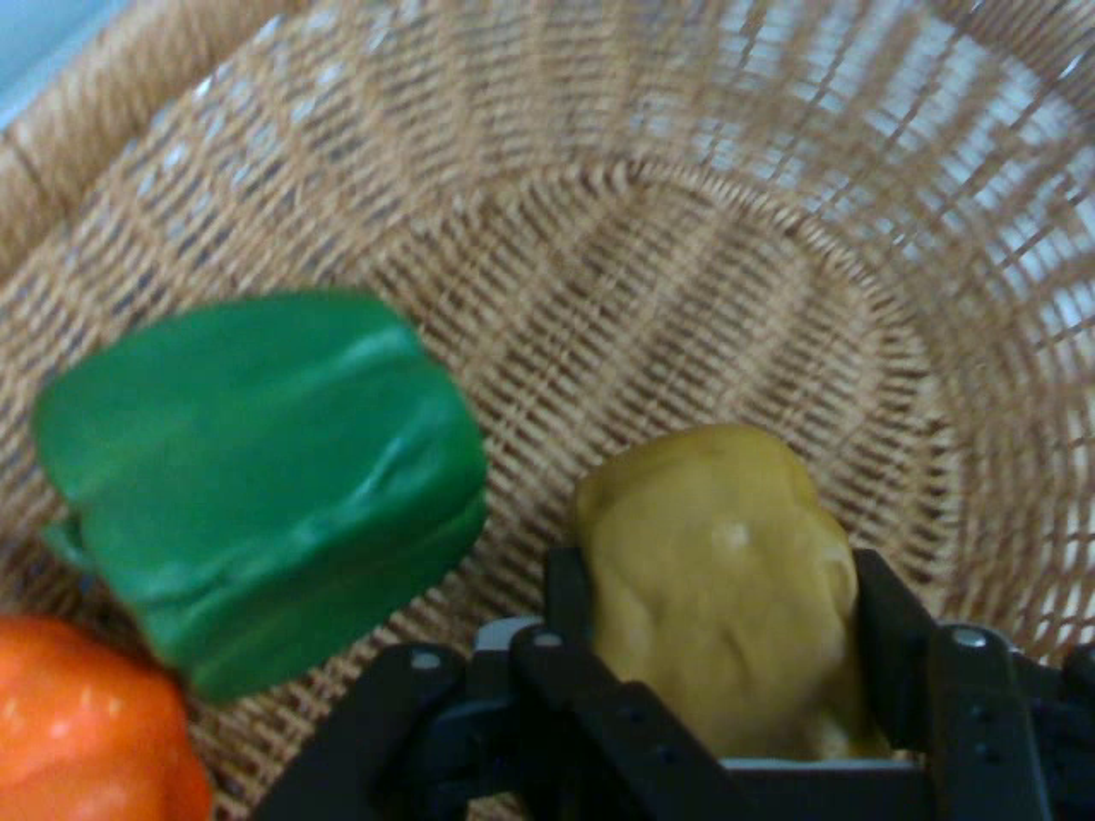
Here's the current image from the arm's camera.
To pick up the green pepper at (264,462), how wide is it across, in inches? Around 3 in, I'd say.
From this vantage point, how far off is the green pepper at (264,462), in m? That's 0.20 m.
